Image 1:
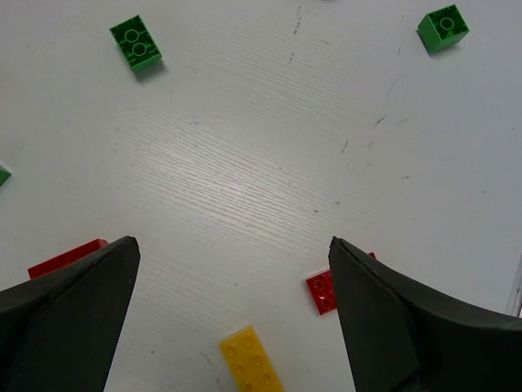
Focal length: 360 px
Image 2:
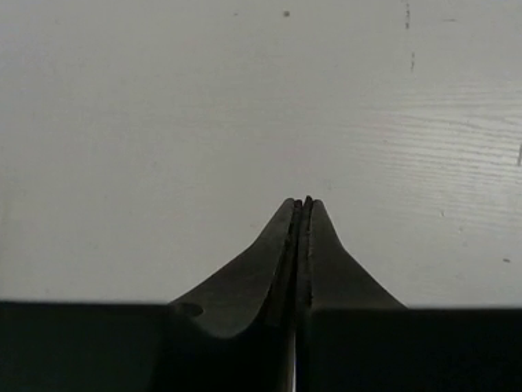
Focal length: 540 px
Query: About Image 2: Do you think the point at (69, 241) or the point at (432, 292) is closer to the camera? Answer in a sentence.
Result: Pretty sure it's the point at (432, 292).
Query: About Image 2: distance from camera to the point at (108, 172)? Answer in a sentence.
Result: The depth is 0.562 metres.
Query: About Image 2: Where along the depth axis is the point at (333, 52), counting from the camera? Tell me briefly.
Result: Looks like 0.422 metres.
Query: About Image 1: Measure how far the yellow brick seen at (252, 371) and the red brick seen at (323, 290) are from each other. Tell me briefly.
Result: Roughly 0.089 metres.
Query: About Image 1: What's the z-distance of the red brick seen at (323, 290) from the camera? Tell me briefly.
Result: Close to 0.309 metres.
